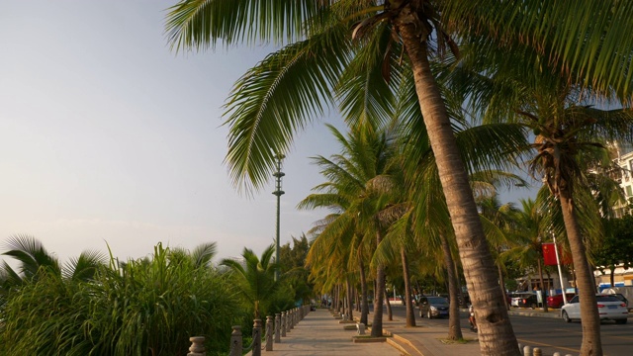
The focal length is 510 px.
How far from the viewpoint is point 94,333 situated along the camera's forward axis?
293 inches

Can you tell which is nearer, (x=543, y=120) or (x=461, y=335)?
(x=543, y=120)

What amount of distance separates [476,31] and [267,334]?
12.6 meters

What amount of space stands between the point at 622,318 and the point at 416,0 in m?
24.5

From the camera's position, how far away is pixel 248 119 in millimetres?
7379

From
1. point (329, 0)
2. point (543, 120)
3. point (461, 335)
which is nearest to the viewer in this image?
point (329, 0)

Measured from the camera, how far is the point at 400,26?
20.1ft

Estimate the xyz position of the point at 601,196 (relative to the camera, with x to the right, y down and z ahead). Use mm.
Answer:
(12680, 813, 22719)

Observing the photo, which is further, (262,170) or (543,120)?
(543,120)

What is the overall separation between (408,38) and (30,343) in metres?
6.54

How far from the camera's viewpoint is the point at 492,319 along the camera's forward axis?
4730 millimetres

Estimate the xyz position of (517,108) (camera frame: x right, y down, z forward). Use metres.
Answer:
(3.70, -1.28, 9.41)

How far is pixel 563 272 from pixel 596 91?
49103 millimetres

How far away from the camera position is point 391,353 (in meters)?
15.6

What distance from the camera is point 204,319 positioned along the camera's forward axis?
8.15m

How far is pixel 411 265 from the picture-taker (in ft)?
151

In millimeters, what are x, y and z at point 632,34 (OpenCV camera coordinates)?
(2112, -962, 3416)

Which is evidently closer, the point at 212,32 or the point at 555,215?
the point at 212,32

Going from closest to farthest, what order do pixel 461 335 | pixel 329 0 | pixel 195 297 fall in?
1. pixel 329 0
2. pixel 195 297
3. pixel 461 335

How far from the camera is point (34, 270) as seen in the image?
53.8 ft

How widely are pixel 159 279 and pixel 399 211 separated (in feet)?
43.6

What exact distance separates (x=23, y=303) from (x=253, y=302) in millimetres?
18145

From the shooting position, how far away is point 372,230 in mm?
21609
